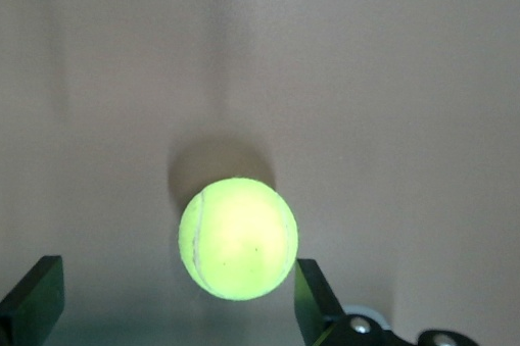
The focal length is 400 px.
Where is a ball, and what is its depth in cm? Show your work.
Location: (238, 238)
Edges: (238, 178), (238, 300)
Apparent size = 300 - 178 = 122 px
True size ≈ 6.1 cm
Depth = focal length × true size / apparent size = 400 × 6.1 / 122 = 20.0 cm
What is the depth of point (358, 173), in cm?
25.4
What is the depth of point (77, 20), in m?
0.229
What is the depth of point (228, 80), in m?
0.239
